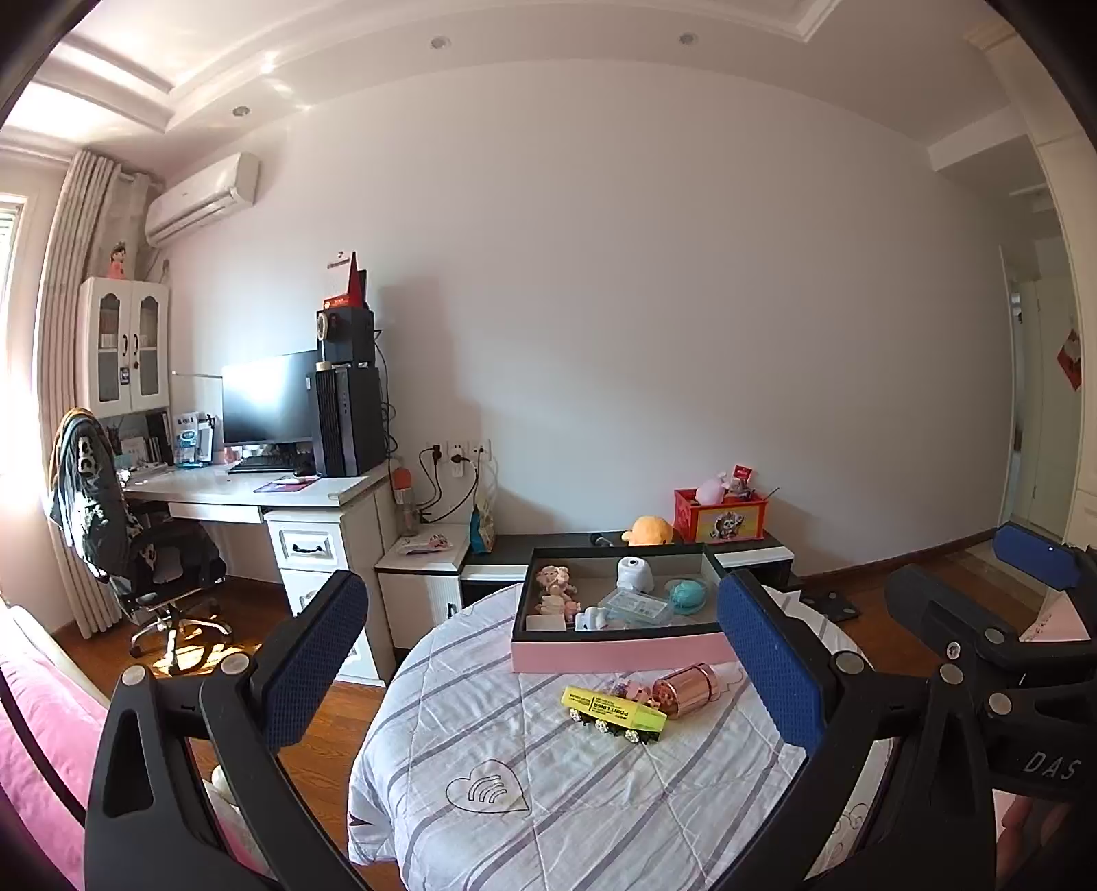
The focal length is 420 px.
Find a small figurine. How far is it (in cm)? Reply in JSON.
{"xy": [649, 530], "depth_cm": 139.2}
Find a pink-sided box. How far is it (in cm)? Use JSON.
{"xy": [691, 639], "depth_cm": 41.4}
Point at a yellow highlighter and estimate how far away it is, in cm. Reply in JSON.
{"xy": [615, 715], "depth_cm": 33.2}
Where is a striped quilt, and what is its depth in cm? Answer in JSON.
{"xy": [478, 784], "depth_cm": 27.2}
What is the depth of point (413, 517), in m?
1.598
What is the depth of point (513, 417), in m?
1.633
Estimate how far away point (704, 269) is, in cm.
152.1
